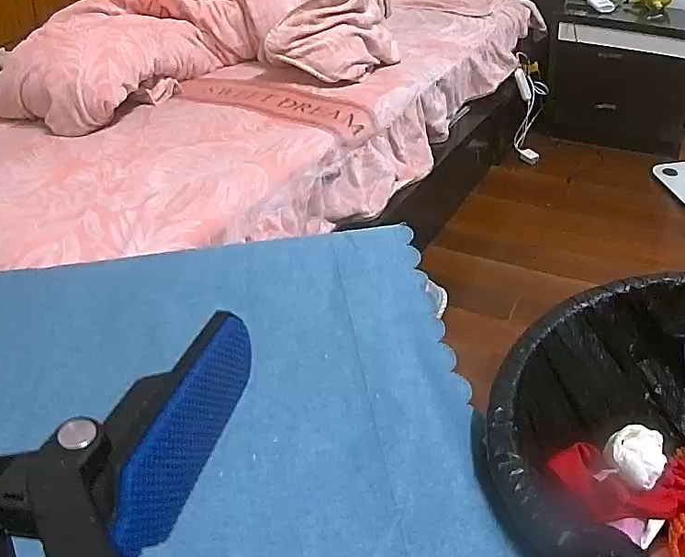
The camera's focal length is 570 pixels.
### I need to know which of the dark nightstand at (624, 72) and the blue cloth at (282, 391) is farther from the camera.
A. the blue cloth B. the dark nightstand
B

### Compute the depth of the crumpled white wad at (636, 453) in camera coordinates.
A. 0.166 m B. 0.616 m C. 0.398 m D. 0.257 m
C

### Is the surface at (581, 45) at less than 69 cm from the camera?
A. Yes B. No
B

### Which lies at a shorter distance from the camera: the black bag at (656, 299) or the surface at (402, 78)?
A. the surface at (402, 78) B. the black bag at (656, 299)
B

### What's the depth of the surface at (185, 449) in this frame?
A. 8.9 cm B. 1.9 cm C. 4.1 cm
A

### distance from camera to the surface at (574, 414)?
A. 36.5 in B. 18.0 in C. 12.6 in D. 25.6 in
B

